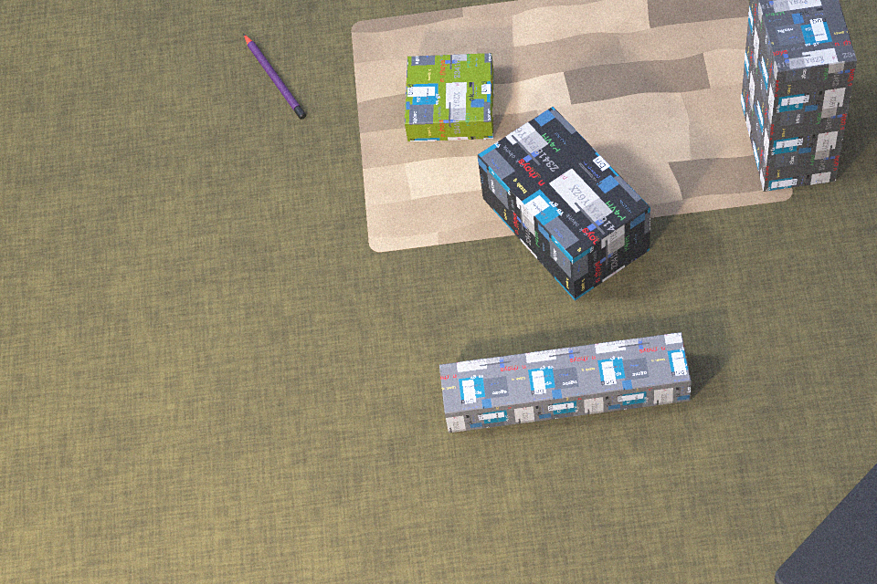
From where this photo was taken, how far away is the box located at (565, 382) (metres)? Round it.
1.4

What distance separates the pen located at (275, 78) from the camera (metres)? Round it.
1.6

If I'm looking through this camera, how far away is the point at (740, 439) (metres)? Round it.
1.4

Depth to the point at (89, 264), please. I need it in metres. Round it.
1.5

